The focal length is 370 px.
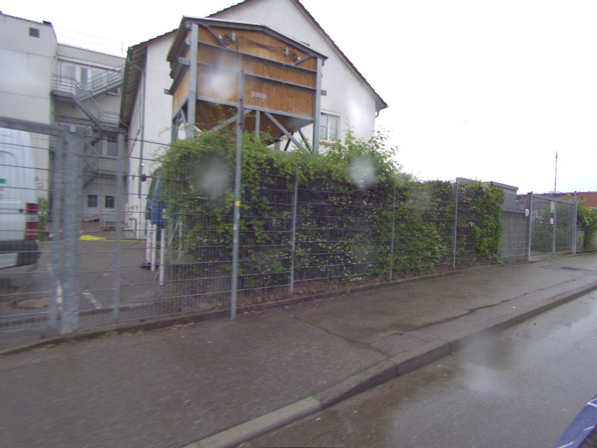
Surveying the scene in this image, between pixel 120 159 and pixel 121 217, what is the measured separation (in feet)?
2.05

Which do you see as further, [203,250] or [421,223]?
[421,223]

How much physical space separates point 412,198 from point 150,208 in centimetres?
527

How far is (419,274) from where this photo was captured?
7921 millimetres

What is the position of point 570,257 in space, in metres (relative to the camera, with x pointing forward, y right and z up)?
(13.55, 10.01, -1.20)

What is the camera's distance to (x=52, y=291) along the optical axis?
237 inches

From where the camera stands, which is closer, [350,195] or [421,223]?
[350,195]

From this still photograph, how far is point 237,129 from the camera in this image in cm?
539

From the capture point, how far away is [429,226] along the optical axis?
8.18 metres

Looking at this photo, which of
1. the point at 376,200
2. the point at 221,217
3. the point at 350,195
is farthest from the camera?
the point at 376,200

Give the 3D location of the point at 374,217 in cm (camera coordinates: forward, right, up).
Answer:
(700, 144, 11)

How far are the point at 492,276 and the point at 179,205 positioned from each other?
720cm

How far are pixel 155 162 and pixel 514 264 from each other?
33.2 feet

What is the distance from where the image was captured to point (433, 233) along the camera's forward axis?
857cm

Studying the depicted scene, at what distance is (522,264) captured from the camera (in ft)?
35.9

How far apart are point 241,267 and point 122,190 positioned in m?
1.92

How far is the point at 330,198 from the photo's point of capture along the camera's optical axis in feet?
20.6

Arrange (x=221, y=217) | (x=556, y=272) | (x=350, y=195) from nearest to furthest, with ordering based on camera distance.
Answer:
(x=221, y=217) → (x=350, y=195) → (x=556, y=272)

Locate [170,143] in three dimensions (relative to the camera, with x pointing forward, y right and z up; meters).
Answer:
(4.46, -1.54, 0.93)

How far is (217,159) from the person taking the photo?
193 inches

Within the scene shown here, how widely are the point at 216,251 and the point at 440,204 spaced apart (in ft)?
18.5

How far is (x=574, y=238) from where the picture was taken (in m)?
15.6

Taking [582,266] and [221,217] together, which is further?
[582,266]
